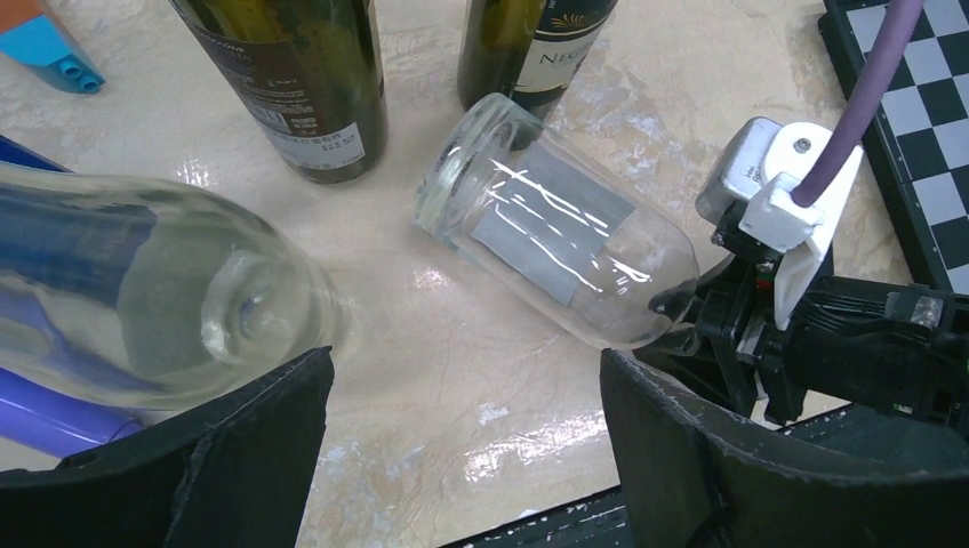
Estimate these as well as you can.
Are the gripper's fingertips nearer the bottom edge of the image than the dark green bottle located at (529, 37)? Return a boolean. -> true
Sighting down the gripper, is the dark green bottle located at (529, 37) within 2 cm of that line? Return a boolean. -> false
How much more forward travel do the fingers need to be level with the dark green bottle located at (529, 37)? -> 15.8 cm
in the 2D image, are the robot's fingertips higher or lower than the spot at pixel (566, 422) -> higher
